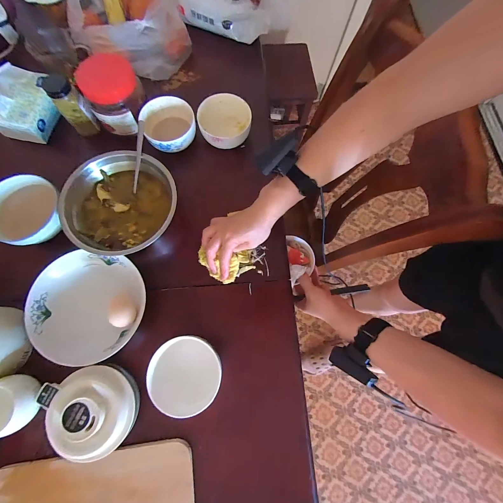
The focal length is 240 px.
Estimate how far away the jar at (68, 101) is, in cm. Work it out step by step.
Edge pixels: (46, 75), (95, 134)
Real size: about 14.9 cm
Size in the image = sqrt((95 - 46)^2 + (134 - 75)^2) = 77 px
Distance = focal length * real size / size in the image = 240 * 14.9 / 77 = 46.4 cm
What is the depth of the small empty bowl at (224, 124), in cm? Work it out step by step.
Edge pixels: (224, 92), (224, 149)
Real size: about 11.6 cm
Size in the image = 149 - 92 = 57 px
Distance = focal length * real size / size in the image = 240 * 11.6 / 57 = 48.8 cm
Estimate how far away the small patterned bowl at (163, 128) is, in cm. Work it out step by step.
Edge pixels: (138, 119), (195, 119)
Real size: about 11.7 cm
Size in the image = 195 - 138 = 57 px
Distance = focal length * real size / size in the image = 240 * 11.7 / 57 = 49.3 cm
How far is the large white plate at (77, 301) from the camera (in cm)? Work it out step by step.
Edge pixels: (24, 308), (145, 308)
Real size: about 20.7 cm
Size in the image = 145 - 24 = 121 px
Distance = focal length * real size / size in the image = 240 * 20.7 / 121 = 41.1 cm
